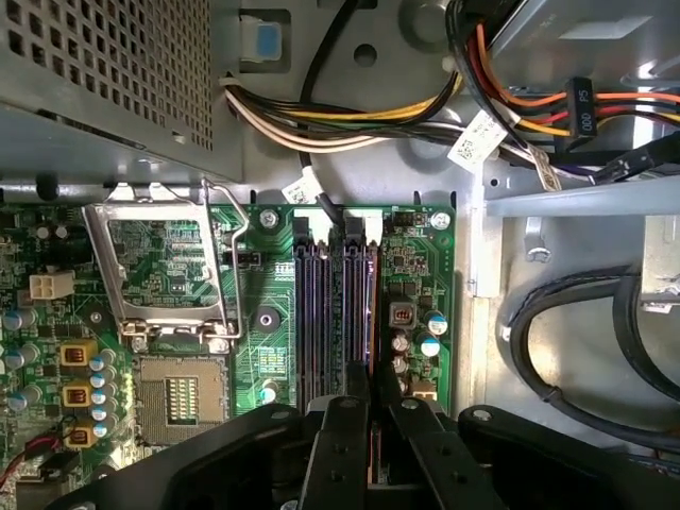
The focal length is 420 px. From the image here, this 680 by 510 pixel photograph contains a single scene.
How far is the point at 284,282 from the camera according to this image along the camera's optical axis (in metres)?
0.180

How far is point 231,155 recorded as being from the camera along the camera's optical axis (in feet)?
0.550

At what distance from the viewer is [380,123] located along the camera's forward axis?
17.5 cm

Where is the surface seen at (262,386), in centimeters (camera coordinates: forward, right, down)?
(18.4, -3.4, 5.5)

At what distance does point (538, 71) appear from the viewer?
0.146 m

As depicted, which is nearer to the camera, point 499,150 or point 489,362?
point 499,150

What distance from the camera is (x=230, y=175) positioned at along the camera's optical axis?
6.54 inches

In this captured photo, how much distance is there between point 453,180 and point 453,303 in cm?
5.4

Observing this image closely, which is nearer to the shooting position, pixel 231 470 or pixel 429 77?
pixel 231 470

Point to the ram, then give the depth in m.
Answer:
[371, 308], 0.161 m

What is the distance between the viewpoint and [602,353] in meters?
0.199

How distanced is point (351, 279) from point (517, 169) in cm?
8.5

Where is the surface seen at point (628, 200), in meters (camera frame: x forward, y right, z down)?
(0.086, 0.060, -0.012)

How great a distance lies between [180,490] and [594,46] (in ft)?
0.523

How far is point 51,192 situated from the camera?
0.185m

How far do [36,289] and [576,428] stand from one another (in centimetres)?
24.8

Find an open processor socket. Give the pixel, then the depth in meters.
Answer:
(175,398), 0.185 meters

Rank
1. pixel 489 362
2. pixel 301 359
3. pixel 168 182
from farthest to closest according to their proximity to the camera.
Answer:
pixel 489 362, pixel 301 359, pixel 168 182

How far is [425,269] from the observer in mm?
179
